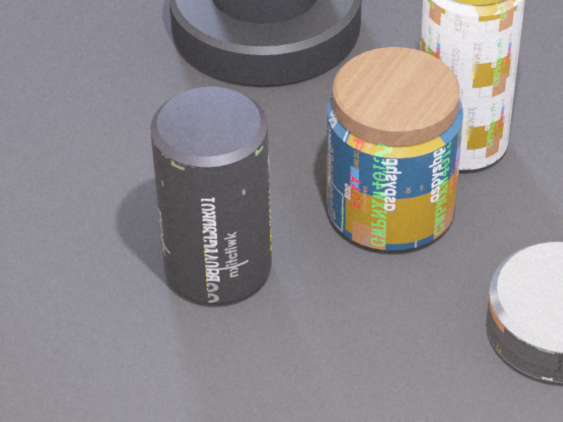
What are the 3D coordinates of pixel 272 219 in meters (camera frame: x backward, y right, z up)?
(-1.020, -0.006, -0.006)

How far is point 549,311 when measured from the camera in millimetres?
918

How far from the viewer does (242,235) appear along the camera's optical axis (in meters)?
0.931

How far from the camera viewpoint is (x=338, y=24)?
1101 mm

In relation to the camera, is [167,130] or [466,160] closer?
[167,130]

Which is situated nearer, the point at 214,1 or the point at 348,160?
the point at 348,160

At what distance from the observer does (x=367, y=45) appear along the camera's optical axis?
113.8cm

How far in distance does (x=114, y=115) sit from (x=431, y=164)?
0.250m

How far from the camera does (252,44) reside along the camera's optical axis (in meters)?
1.086

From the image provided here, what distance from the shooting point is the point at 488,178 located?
1043 mm

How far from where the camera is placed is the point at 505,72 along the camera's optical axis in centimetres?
99.2

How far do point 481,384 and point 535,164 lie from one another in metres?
0.188

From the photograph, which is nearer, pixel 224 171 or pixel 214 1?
pixel 224 171

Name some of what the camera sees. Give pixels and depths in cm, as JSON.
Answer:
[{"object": "jar", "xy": [393, 148], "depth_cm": 93.6}]

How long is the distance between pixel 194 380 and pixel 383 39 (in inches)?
12.95

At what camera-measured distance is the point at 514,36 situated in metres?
0.977

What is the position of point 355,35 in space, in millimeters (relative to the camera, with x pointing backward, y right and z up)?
(-1126, 51, 122)

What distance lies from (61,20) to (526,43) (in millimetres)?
332
